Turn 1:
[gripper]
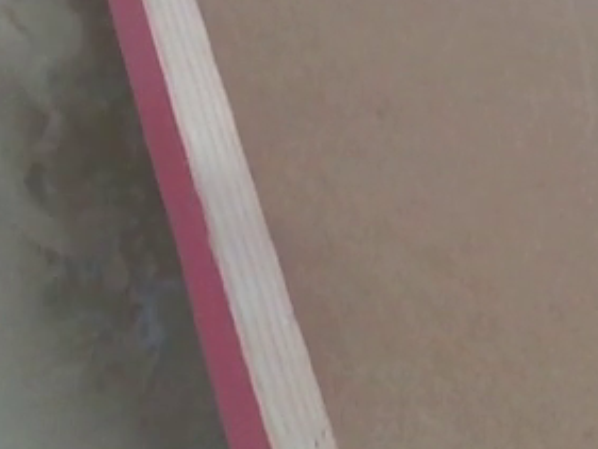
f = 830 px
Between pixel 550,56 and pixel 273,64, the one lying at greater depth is pixel 550,56.
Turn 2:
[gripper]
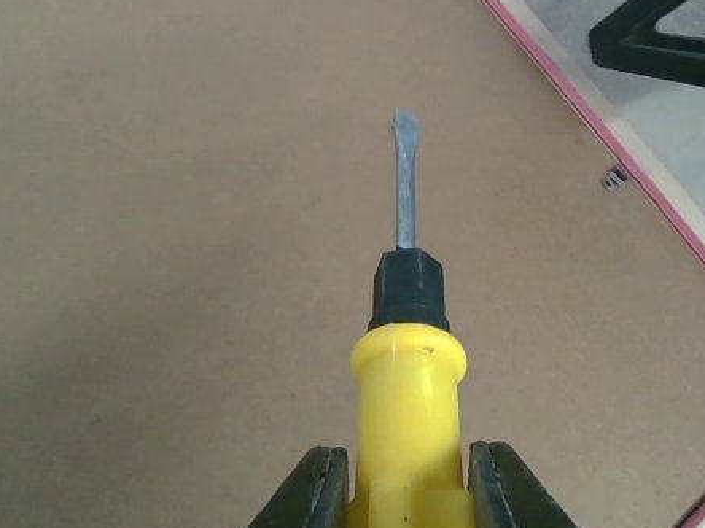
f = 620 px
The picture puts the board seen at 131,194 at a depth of 213 millimetres.
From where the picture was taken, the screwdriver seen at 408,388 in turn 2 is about 90 millimetres away.
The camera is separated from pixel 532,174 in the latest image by 260 millimetres.
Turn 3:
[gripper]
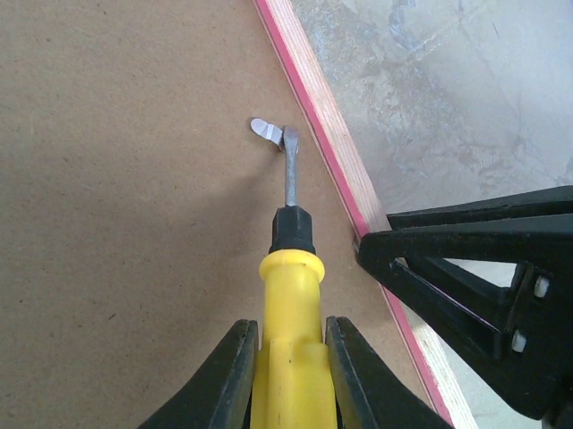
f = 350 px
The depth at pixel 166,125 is 122 millimetres.
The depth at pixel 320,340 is 87 millimetres.
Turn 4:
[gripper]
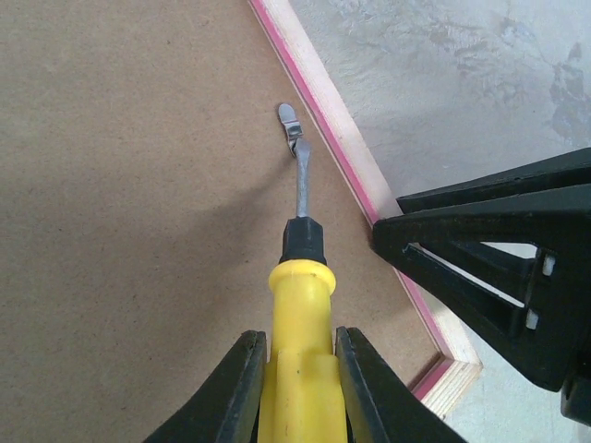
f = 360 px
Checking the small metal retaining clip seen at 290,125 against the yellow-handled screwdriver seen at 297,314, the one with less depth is the yellow-handled screwdriver.
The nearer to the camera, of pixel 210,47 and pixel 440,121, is pixel 210,47.
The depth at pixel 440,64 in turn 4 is 226 millimetres.
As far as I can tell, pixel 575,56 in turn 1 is 293 millimetres from the camera.
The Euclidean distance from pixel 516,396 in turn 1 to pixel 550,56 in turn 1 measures 134 millimetres.
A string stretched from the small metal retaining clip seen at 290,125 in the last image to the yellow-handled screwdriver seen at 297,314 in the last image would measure 89 millimetres.
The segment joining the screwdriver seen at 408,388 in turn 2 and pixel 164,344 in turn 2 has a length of 122 millimetres.
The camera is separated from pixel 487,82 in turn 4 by 245 millimetres.
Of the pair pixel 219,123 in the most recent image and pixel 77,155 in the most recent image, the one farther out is pixel 219,123 in the most recent image.
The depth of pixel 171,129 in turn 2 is 228 millimetres.
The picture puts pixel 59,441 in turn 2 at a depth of 175 millimetres.
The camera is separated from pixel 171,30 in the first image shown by 197 millimetres.
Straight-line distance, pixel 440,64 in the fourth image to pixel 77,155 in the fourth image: 211 millimetres.
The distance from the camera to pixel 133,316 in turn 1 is 236 millimetres.
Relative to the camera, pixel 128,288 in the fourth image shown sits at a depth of 114 millimetres.
